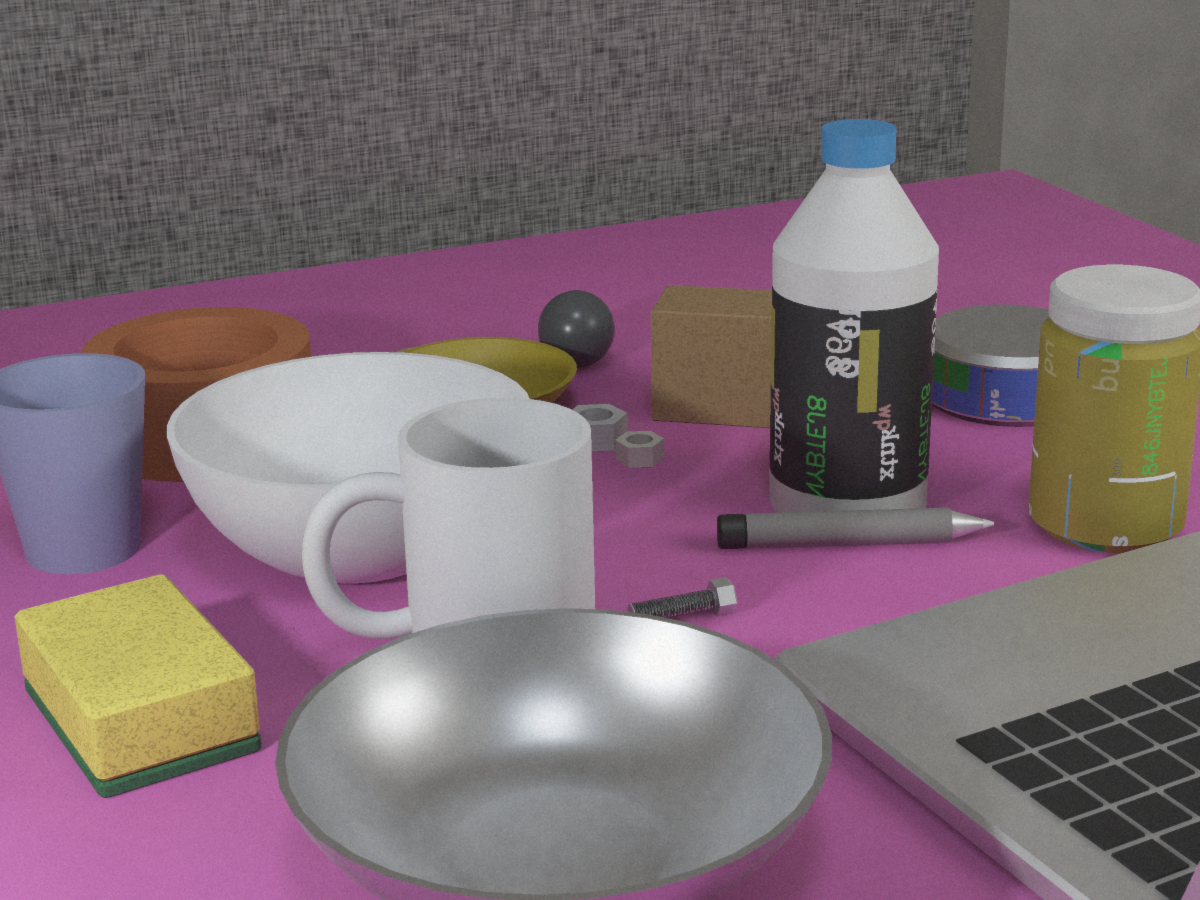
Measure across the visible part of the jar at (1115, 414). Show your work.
Real size: about 11.8 cm
Edges: (1106, 552), (1126, 265)
Apparent size = sqrt((1126 - 1106)^2 + (552 - 265)^2) = 288 px
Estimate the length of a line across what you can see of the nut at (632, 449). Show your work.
Real size: about 2.1 cm
Edges: (616, 449), (663, 449)
Apparent size = 663 - 616 = 47 px
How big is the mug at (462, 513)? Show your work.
Real size: about 10.2 cm
Edges: (304, 537), (592, 495)
Apparent size = sqrt((592 - 304)^2 + (537 - 495)^2) = 291 px
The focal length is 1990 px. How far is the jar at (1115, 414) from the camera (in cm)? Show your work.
Distance = focal length * real size / apparent size = 1990 * 11.8 / 288 = 81.5 cm
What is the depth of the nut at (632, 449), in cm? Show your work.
Distance = focal length * real size / apparent size = 1990 * 2.1 / 47 = 88.9 cm
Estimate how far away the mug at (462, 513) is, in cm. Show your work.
Distance = focal length * real size / apparent size = 1990 * 10.2 / 291 = 69.8 cm
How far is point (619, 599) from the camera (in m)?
0.788
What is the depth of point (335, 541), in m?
0.760
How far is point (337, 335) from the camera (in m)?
1.084
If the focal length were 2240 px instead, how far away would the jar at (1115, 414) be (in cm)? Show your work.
Distance = focal length * real size / apparent size = 2240 * 11.8 / 288 = 91.8 cm
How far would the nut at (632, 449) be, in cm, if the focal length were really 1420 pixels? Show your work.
Distance = focal length * real size / apparent size = 1420 * 2.1 / 47 = 63.4 cm
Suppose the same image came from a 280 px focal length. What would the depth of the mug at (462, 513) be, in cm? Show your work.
Distance = focal length * real size / apparent size = 280 * 10.2 / 291 = 9.8 cm
